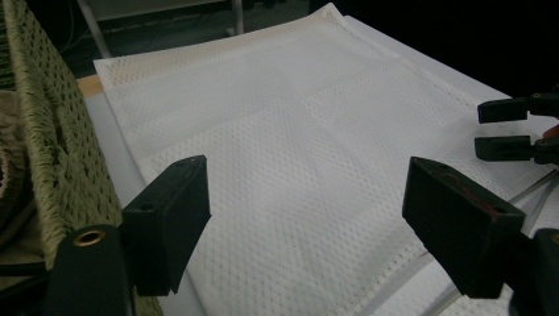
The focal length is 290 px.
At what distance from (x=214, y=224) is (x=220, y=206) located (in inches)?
0.84

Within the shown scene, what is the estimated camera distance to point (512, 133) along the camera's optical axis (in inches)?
15.00

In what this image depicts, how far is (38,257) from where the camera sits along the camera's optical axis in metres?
0.223

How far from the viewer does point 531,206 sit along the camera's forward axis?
31.0cm

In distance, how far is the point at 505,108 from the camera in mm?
343

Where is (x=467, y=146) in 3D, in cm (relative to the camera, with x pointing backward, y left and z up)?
(-36.6, -24.1, 1.5)

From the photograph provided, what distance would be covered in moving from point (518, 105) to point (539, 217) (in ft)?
0.428

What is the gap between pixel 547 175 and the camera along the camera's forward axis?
34.0 centimetres

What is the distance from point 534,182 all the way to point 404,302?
0.233 metres

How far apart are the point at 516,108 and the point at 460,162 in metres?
0.089

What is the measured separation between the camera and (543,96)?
321mm

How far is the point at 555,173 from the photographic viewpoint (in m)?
0.343

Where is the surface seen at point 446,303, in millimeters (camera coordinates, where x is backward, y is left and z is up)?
(-240, -141, -123)

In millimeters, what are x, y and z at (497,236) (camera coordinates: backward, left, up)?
(-67, -52, -19)

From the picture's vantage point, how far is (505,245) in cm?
6.8

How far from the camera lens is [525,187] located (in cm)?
32.6
